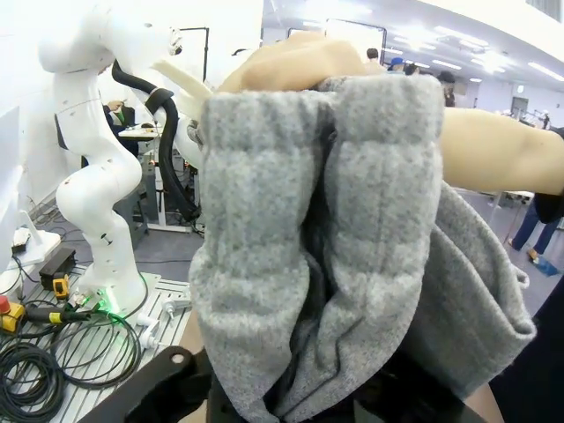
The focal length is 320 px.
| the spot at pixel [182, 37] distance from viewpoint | 214.3cm |
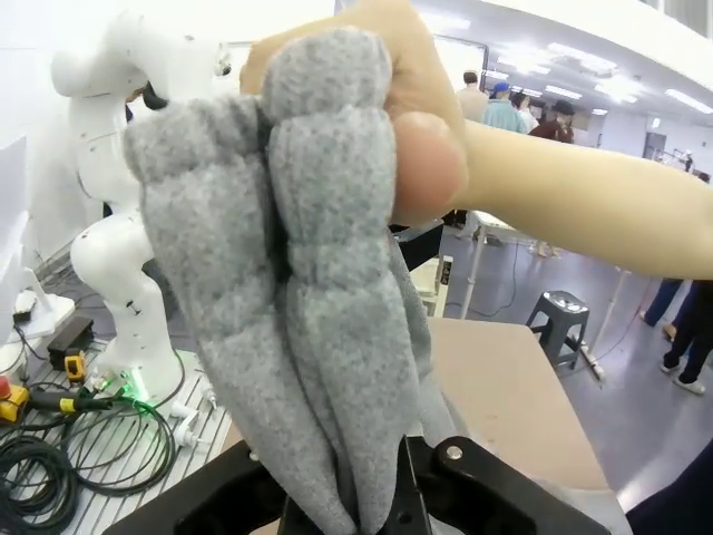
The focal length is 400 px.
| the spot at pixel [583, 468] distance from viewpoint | 51.9cm |
